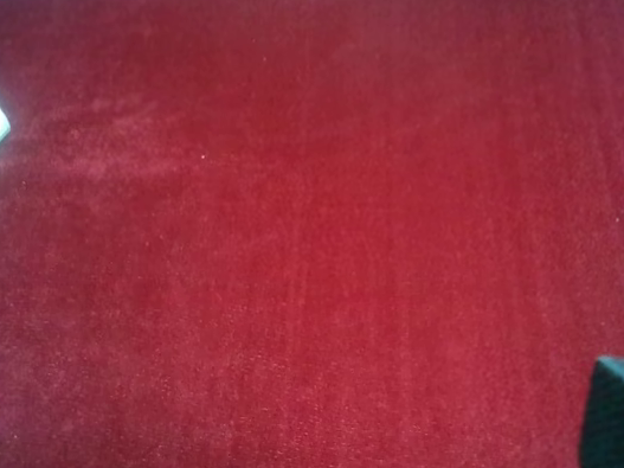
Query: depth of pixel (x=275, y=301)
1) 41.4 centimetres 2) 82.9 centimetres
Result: 1) 41.4 centimetres
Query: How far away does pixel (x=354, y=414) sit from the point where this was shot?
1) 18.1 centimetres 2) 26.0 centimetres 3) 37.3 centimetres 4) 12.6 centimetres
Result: 3) 37.3 centimetres
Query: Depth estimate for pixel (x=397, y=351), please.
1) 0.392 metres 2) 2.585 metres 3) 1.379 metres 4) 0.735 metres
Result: 1) 0.392 metres
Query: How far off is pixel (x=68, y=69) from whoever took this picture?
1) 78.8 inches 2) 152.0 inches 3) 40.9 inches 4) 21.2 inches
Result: 4) 21.2 inches
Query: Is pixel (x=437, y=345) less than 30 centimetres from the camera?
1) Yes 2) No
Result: 2) No
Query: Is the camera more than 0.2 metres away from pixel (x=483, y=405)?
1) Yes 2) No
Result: 1) Yes
